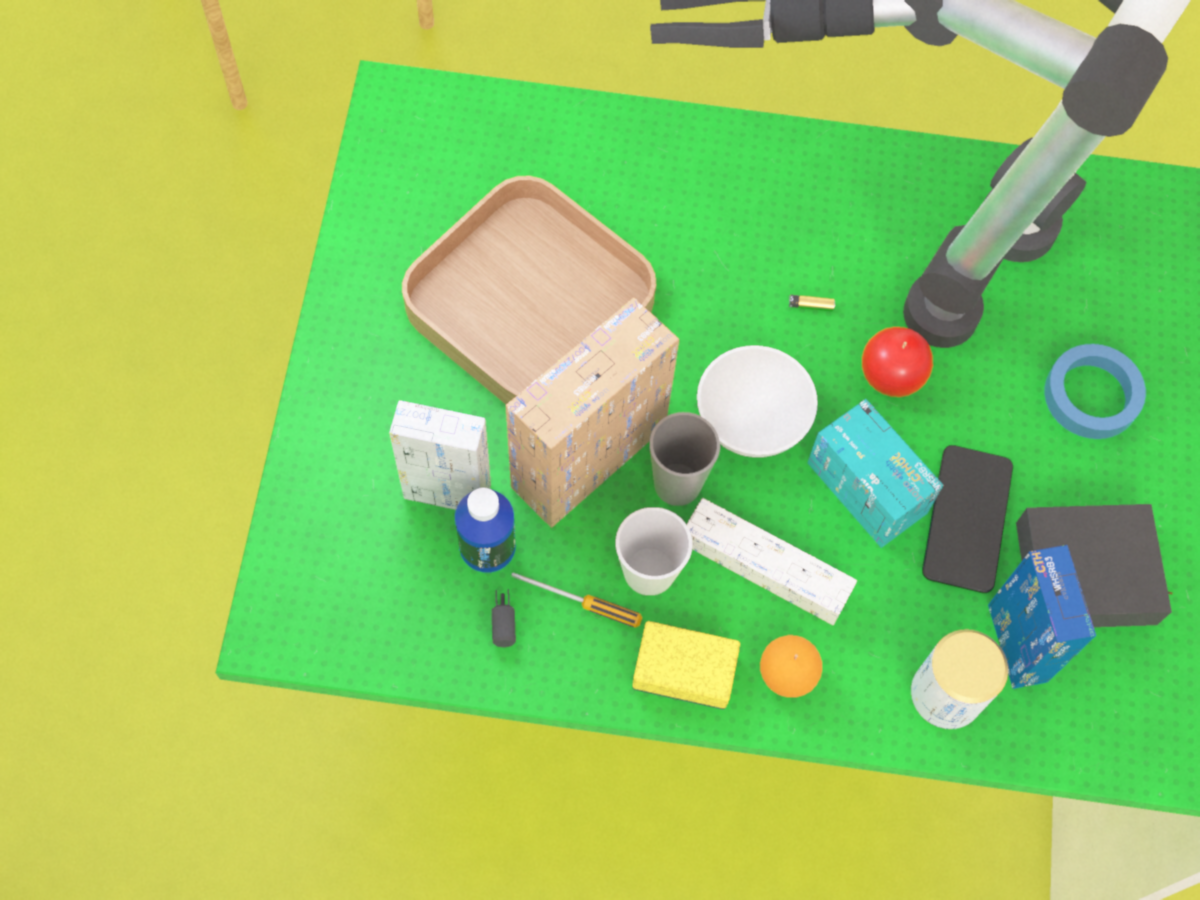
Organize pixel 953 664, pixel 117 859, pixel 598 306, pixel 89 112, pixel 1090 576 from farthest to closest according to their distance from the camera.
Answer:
pixel 89 112
pixel 117 859
pixel 598 306
pixel 1090 576
pixel 953 664

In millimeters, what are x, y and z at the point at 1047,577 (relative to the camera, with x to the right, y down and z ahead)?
(428, 122, 1577)

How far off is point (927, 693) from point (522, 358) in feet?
1.880

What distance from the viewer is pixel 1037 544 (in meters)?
1.719

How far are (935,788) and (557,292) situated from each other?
111.5cm

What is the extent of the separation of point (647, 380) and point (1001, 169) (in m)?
0.498

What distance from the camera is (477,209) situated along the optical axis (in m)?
1.869

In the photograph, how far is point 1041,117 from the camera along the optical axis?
3031mm

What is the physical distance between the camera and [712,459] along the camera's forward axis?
1.702 m

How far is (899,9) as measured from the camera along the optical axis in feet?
5.426

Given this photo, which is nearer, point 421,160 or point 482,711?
point 482,711

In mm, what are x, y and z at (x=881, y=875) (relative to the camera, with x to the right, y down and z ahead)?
(423, 640, 2477)

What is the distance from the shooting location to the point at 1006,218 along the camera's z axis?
63.82 inches

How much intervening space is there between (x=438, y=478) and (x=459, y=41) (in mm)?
1583

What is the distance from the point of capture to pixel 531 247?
189.5 centimetres

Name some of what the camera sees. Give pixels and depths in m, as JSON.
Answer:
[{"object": "sponge", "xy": [686, 665], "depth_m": 1.664}, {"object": "charger", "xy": [503, 623], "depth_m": 1.686}]

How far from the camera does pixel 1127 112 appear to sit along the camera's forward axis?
4.570ft

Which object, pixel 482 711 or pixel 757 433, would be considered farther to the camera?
pixel 757 433
